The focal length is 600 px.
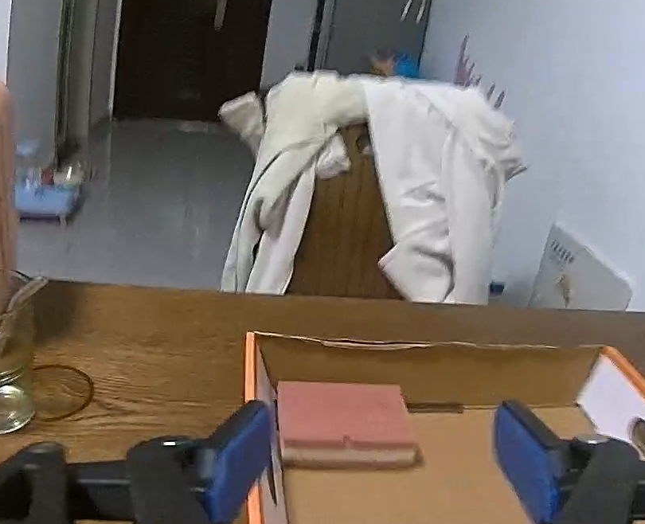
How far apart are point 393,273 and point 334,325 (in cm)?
56.1

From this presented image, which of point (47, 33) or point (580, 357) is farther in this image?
point (47, 33)

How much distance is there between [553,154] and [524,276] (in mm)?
390

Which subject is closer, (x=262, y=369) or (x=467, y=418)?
(x=262, y=369)

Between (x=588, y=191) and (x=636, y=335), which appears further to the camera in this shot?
(x=588, y=191)

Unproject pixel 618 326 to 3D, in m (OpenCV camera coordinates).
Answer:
(0.384, 0.084, 0.707)

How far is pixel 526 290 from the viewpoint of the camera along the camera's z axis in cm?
175.0

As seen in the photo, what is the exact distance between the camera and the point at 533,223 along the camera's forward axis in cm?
174.5

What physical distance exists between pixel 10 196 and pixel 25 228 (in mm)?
2293

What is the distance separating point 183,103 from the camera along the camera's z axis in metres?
4.507

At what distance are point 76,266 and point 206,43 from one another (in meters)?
2.671

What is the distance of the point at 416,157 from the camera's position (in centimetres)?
114.4

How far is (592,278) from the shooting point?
1.401 m

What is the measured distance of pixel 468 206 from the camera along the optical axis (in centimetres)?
114.3

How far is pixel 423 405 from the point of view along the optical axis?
509 millimetres

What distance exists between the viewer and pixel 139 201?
3009 mm

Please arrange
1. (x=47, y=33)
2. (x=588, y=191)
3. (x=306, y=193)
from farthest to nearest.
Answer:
(x=47, y=33) > (x=588, y=191) > (x=306, y=193)

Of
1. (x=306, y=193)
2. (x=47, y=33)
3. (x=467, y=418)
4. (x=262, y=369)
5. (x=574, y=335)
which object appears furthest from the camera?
(x=47, y=33)

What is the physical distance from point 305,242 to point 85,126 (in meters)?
3.304

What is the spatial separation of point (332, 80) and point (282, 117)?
0.417 feet

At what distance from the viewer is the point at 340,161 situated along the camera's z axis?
114.2 centimetres

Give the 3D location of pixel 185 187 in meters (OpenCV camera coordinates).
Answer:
(-0.776, -0.416, 3.277)

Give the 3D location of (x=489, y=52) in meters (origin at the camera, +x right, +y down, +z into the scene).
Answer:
(0.626, -0.809, 2.122)
